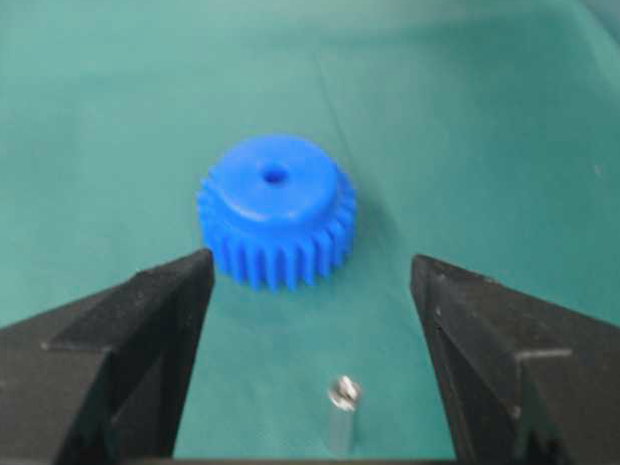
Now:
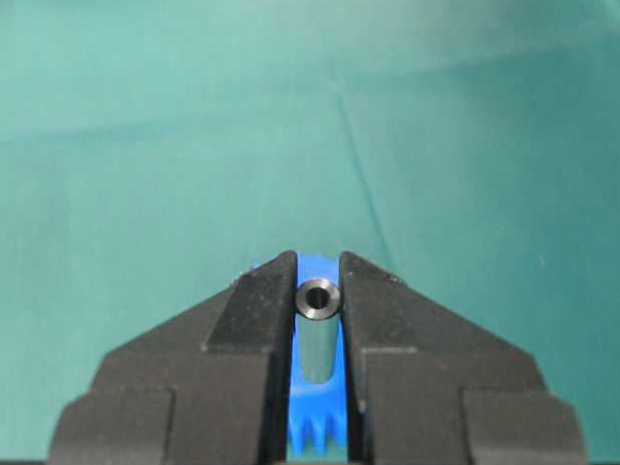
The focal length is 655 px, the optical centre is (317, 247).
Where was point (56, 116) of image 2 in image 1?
[69, 67]
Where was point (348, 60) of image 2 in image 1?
[320, 27]
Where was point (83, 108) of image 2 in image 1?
[91, 61]
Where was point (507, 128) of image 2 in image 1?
[455, 73]
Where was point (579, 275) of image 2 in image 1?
[515, 174]
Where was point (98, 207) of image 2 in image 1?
[104, 131]
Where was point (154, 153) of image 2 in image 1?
[153, 92]
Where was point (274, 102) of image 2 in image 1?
[256, 56]
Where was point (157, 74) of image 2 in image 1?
[156, 37]
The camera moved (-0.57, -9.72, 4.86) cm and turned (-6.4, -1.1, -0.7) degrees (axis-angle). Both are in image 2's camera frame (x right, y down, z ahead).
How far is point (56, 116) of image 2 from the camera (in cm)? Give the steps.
In image 1: (69, 67)
Lens distortion: small
Corrected for the turn = (69, 67) rotated by (6.4, 1.1, 0.7) degrees = (77, -16)
Disparity in y = -16 - 116 = -132 px
Pixels from centre = -16 - 247 = -263 px
Depth = (focal length · move down - pixels from centre · move ahead) / disparity = (655 · (-9.72) - (-263) · 4.86) / (-132) = (-6366.6 - (-1278.18)) / (-132) = -5088.42 / (-132) = 38.5 cm
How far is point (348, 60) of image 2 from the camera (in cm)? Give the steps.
In image 1: (320, 27)
Lens distortion: small
Corrected for the turn = (320, 27) rotated by (6.4, 1.1, 0.7) degrees = (336, -58)
Disparity in y = -58 - 60 = -118 px
Pixels from centre = -58 - 247 = -305 px
Depth = (focal length · move down - pixels from centre · move ahead) / disparity = (655 · (-9.72) - (-305) · 4.86) / (-118) = (-6366.6 - (-1482.3)) / (-118) = -4884.3 / (-118) = 41.4 cm
